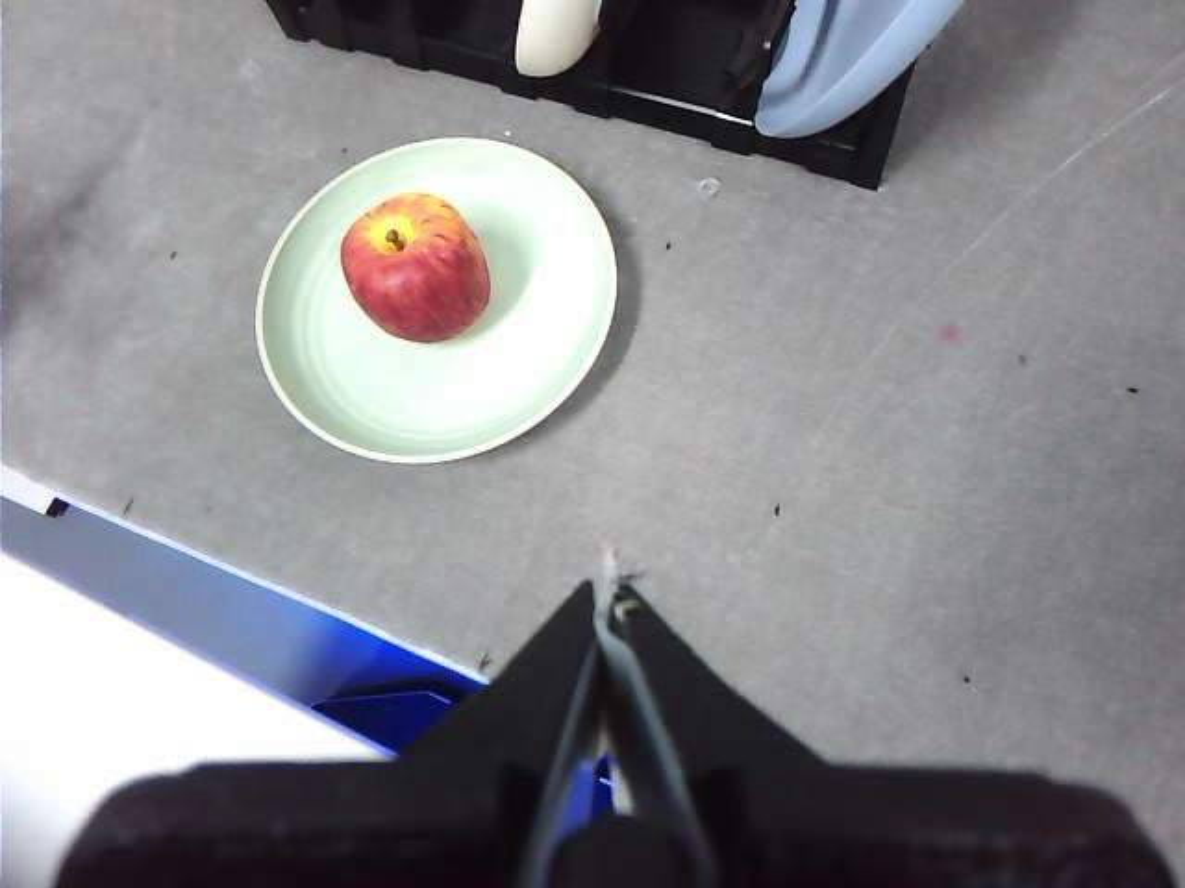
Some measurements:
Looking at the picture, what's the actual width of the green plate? Roughly 19.7 centimeters.
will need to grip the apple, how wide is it Roughly 6.8 centimeters.
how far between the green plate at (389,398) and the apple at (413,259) Roughly 8.6 centimeters.
